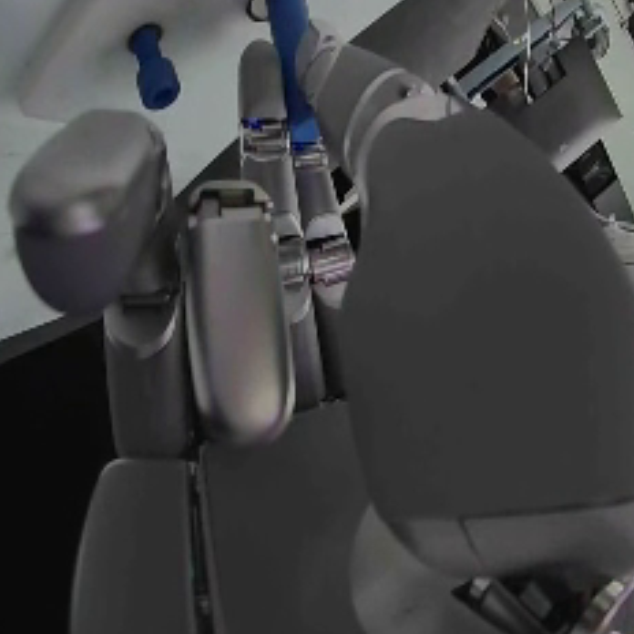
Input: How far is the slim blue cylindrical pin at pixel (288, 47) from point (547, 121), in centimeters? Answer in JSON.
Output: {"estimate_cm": 144}
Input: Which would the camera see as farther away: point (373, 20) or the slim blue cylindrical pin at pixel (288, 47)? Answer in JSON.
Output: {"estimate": "point (373, 20)"}
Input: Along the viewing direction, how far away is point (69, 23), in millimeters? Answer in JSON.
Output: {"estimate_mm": 79}
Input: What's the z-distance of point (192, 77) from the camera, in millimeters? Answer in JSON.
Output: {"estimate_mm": 142}
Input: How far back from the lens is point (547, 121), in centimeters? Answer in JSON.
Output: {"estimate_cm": 113}
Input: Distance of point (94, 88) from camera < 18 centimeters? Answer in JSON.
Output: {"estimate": true}
